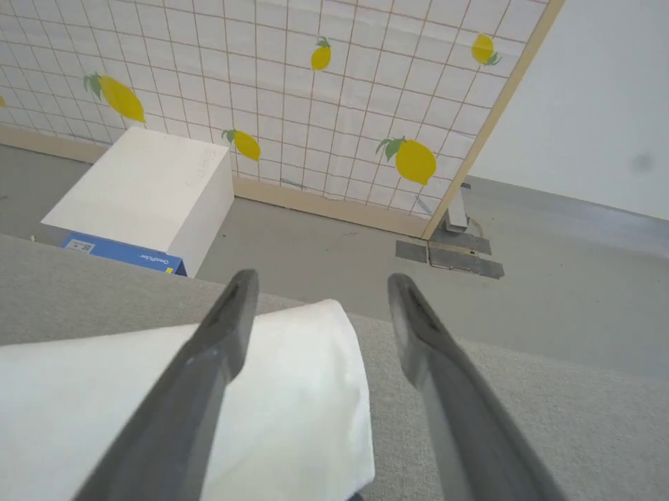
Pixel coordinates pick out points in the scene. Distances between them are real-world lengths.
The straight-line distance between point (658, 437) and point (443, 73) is 49.6 cm.
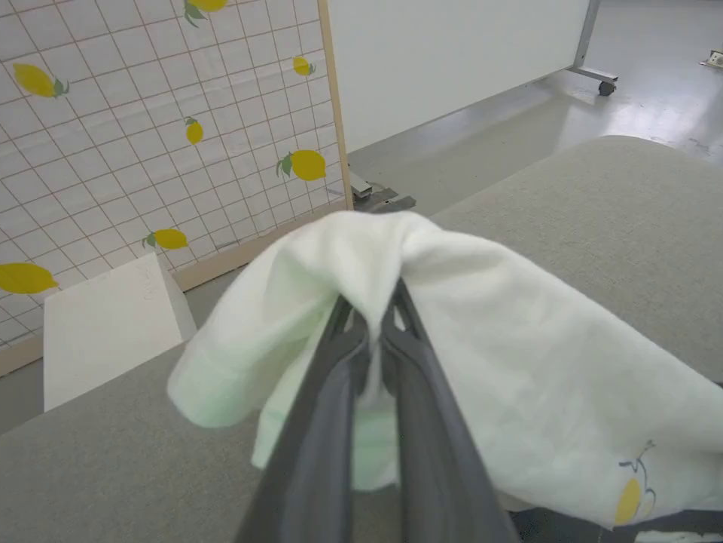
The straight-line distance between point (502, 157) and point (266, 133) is 74.2 cm.
